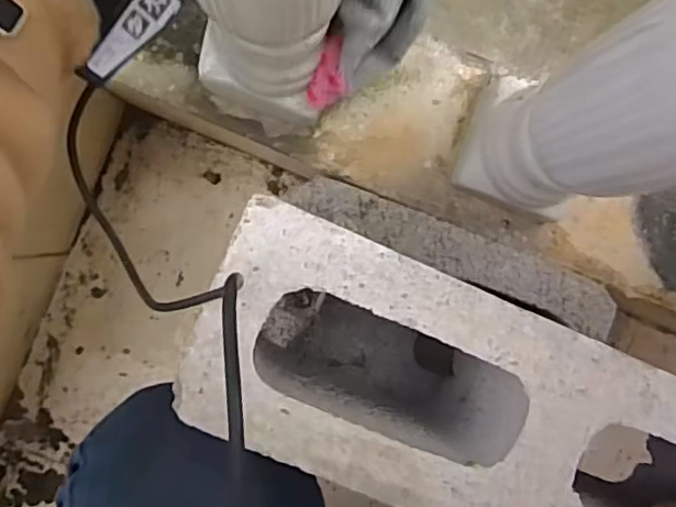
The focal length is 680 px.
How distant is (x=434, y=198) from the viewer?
22.35 inches

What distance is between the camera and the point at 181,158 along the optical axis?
28.26 inches

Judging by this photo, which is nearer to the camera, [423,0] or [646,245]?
[423,0]

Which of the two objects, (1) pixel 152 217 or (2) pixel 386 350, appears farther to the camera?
(1) pixel 152 217

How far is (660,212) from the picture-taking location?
1.966 ft

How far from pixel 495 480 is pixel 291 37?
0.28 m

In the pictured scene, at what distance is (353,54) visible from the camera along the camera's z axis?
45.5 centimetres

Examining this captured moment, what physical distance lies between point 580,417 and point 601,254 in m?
0.27

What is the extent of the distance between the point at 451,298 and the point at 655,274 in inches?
12.80

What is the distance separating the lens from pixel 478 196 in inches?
22.66

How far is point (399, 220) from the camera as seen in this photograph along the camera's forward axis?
541mm

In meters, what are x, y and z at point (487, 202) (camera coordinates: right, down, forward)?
(0.129, -0.043, 0.579)

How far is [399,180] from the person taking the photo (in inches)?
22.36

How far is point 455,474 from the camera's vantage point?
35.1 cm

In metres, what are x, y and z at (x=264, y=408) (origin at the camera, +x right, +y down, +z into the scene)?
(-0.036, 0.078, 0.343)

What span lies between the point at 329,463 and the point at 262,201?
13.6cm

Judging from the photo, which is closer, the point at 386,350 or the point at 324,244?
the point at 324,244

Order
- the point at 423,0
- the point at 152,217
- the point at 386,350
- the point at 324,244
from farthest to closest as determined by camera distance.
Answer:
the point at 152,217
the point at 386,350
the point at 423,0
the point at 324,244

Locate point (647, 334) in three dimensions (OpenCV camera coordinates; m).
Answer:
(0.353, 0.093, 0.755)

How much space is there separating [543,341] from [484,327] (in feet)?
0.11

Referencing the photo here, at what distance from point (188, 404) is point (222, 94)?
27.6 centimetres

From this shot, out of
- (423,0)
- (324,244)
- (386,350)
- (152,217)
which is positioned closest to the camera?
(324,244)

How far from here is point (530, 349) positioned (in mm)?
351
